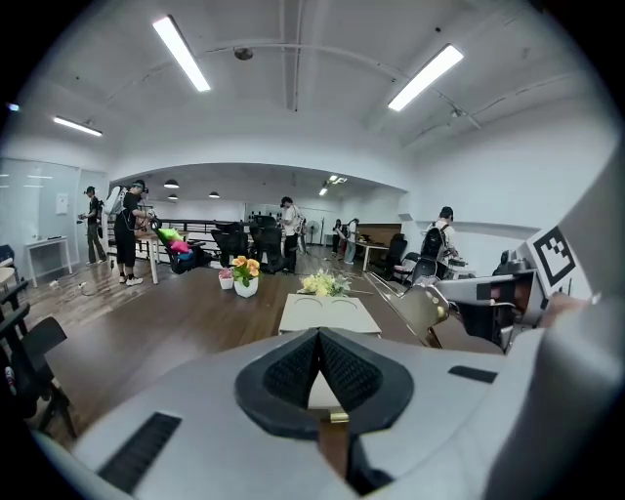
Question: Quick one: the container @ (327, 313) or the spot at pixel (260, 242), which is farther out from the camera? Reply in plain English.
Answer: The spot at pixel (260, 242) is deeper.

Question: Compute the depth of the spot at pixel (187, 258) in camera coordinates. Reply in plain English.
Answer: It's 162 cm away.

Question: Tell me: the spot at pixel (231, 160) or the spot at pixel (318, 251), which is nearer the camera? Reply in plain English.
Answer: the spot at pixel (231, 160)

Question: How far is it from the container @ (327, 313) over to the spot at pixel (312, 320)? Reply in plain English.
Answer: About 5 cm, straight-line.

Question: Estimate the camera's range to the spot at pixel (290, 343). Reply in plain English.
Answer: Looks like 8 cm.

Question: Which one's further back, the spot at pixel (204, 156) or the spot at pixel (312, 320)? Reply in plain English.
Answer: The spot at pixel (204, 156) is farther.

